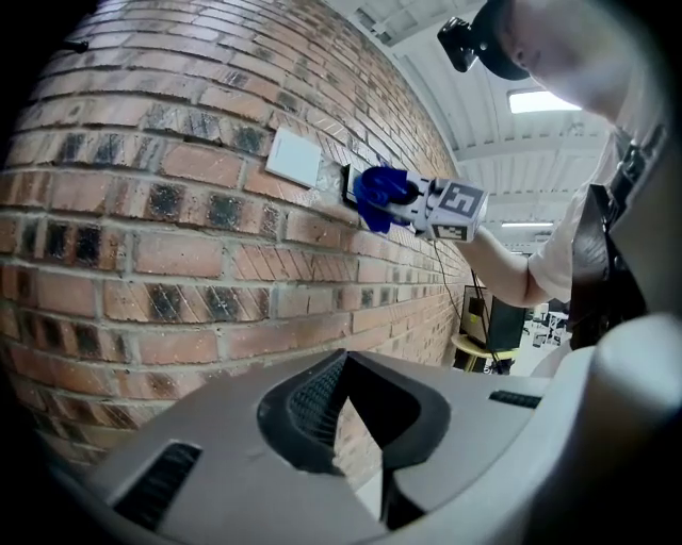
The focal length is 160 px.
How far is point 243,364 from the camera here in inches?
7.92

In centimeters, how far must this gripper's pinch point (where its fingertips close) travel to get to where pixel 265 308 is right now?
17.1

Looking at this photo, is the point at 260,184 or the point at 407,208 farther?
the point at 407,208

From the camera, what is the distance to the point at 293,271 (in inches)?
10.05

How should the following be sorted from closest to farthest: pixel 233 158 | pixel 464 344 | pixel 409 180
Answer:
pixel 233 158, pixel 409 180, pixel 464 344

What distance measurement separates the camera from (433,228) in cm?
22.5

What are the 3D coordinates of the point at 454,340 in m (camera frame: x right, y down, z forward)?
(0.974, 0.604, 1.188)

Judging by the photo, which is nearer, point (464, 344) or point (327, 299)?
point (327, 299)

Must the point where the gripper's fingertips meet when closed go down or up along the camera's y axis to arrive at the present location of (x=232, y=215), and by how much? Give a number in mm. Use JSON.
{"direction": "up", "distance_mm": 129}

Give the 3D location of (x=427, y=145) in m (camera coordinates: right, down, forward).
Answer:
(0.483, -0.726, 0.719)

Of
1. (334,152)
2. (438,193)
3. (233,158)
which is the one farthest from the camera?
(334,152)

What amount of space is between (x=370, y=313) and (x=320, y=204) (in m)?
0.285

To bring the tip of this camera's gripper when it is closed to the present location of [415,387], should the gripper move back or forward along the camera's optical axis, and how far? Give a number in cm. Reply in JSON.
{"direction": "back", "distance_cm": 5.1}

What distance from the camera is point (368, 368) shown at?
0.267 feet

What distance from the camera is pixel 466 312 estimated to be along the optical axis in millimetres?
1227

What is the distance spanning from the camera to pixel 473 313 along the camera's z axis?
1.125 metres

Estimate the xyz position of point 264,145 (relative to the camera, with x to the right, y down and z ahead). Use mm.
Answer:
(-124, -200, 200)

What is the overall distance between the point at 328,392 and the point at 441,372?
6.4cm

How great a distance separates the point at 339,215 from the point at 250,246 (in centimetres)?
18.0

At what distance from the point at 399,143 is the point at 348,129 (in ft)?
0.934

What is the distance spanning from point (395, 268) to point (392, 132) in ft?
1.604

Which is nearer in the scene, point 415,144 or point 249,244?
point 249,244

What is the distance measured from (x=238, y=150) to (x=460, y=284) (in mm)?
1908

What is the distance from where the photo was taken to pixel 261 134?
19.3 cm

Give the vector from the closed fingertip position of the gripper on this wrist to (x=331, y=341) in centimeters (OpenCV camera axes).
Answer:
(-3.2, 9.3, 21.0)

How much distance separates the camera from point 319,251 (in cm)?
28.6

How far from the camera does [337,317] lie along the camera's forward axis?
0.326 metres
